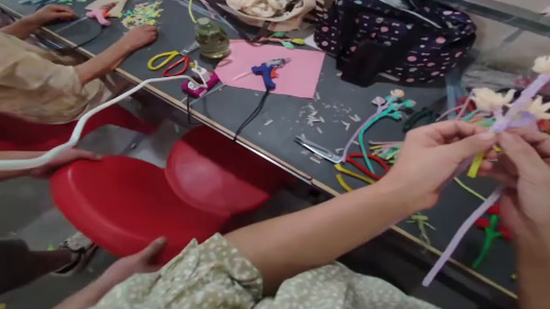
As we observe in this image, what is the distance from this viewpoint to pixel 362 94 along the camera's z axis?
34.70 inches

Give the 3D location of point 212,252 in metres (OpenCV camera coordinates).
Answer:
(-0.058, 0.113, 0.356)

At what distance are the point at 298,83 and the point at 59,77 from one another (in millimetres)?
639

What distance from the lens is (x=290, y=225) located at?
0.36 m

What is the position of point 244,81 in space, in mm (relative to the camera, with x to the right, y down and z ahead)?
(-84, -262, 881)

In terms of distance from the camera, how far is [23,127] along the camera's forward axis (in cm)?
121.5

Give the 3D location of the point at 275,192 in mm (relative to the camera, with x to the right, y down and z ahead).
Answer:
(3, 153, 1205)

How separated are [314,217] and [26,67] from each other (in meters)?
0.86

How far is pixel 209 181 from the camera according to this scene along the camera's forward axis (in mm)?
1117

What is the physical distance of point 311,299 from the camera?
0.32 metres

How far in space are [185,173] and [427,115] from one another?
746 mm

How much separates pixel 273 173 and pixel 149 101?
0.84m

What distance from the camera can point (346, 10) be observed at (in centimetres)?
73.3

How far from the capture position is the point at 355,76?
2.873 feet

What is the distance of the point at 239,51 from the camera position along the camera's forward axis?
3.019 feet

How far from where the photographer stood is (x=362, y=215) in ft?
1.14

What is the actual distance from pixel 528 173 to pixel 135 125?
157.8 cm
